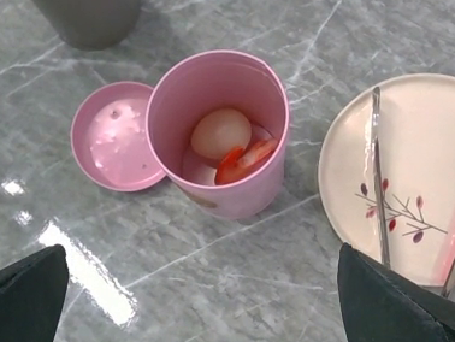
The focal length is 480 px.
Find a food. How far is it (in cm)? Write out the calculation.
Location: (224, 129)
Endpoints: (191, 147), (248, 121)
Apparent size = √((248 - 191)² + (147 - 121)²) = 63 px
True size ≈ 6.1 cm
Distance = focal length × true size / apparent size = 480 × 6.1 / 63 = 46.5 cm
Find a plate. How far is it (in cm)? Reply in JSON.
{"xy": [438, 117], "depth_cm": 47.0}
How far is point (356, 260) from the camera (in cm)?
13.0
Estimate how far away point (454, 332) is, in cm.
8.0
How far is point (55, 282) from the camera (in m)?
0.140
